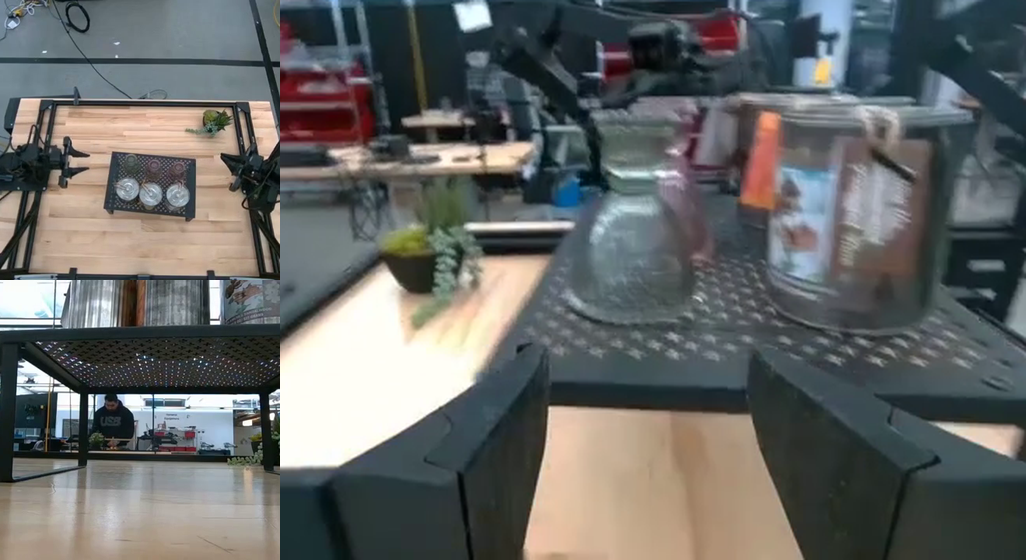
closer one (the glassy holder near (634,231), pixel (870,149)): pixel (870,149)
larger camera distance pixel (760,88) or pixel (343,430): pixel (760,88)
excess range of pixel (459,27) relative to pixel (343,246): 99.8 cm
pixel (979,339) distance from viewpoint: 21.8 cm
measured depth of pixel (763,514): 30.5 cm
